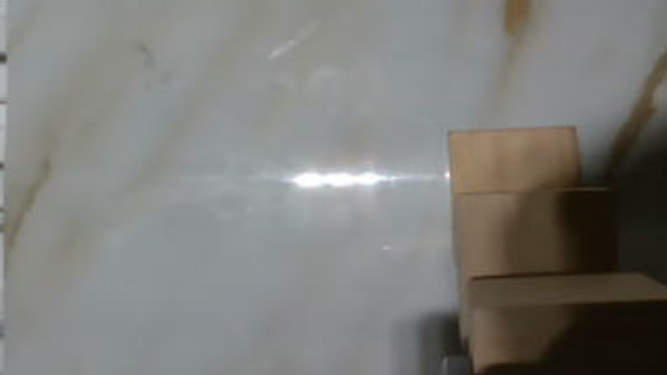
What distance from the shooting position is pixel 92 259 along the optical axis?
357 mm

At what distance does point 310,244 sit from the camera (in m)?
0.35

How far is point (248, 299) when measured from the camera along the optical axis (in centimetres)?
34.8

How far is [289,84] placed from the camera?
0.35 metres

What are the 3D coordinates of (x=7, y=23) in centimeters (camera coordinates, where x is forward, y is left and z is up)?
(36.3, 13.8, 7.0)

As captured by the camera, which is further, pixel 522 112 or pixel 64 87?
pixel 64 87

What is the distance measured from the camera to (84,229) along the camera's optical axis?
357 mm

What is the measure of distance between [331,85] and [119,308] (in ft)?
0.43

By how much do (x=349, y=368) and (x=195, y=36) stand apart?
0.16m

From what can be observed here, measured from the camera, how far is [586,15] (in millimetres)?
333

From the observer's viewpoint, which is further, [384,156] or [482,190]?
[384,156]

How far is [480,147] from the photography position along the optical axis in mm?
291

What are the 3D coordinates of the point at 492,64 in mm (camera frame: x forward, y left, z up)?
(338, -68, 53)

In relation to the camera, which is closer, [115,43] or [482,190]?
[482,190]

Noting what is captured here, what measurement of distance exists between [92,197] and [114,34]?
0.230 ft

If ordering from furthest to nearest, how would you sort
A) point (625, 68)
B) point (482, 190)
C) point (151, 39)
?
1. point (151, 39)
2. point (625, 68)
3. point (482, 190)

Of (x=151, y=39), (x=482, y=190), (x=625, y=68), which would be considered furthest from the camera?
(x=151, y=39)

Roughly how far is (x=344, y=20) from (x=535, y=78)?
0.281ft

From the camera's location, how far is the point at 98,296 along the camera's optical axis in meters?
0.36

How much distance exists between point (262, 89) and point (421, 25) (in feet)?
0.24

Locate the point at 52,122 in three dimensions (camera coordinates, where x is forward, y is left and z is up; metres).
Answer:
(0.360, 0.119, 0.028)

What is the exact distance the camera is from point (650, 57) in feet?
1.08

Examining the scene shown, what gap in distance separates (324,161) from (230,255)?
0.06 m
